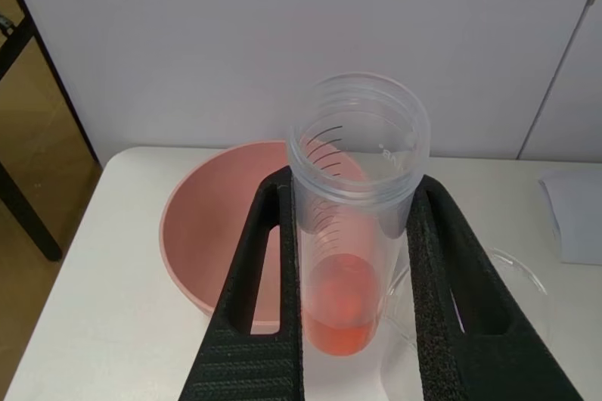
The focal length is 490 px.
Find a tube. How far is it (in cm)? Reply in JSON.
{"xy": [350, 234], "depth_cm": 11.7}
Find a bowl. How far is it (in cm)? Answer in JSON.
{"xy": [206, 234], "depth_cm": 36.4}
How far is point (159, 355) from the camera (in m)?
0.341
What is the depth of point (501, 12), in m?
0.351
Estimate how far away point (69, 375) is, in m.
0.332
